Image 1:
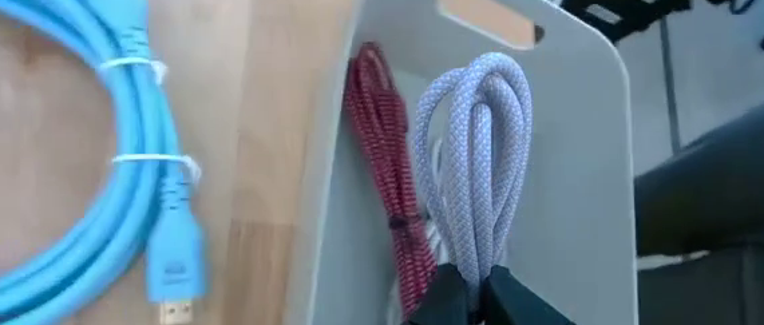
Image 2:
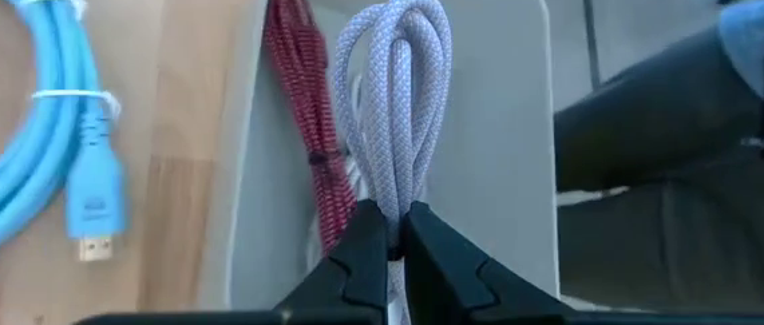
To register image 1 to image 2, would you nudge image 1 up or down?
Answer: up
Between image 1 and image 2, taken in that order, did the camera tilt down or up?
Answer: down
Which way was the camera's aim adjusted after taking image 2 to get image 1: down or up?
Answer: up
